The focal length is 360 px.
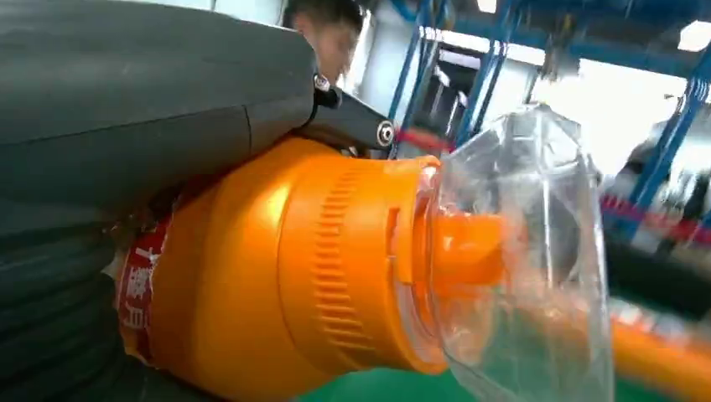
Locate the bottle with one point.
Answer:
[293, 269]

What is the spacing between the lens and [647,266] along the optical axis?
0.623 metres

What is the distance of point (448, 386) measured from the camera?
29.1 cm
